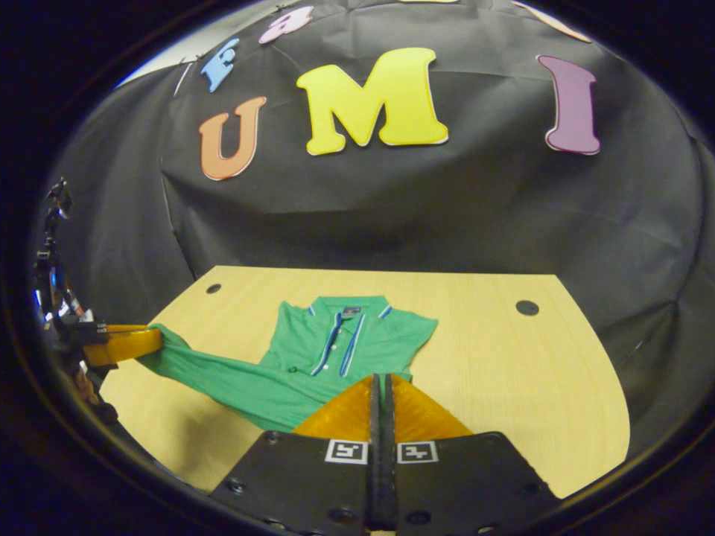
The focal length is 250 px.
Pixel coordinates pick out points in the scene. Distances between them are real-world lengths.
the point at (x=402, y=229) → the point at (x=413, y=220) length = 3.9 cm
the point at (x=306, y=264) range from camera = 72.6 cm
range to the point at (x=216, y=353) = 39.5 cm
the point at (x=520, y=133) distance from lens = 31.7 cm
closer to camera (the point at (x=302, y=184) vs the point at (x=439, y=115)) = The point at (x=439, y=115)
depth to the point at (x=402, y=229) = 56.1 cm
the point at (x=413, y=220) camera distance = 53.8 cm
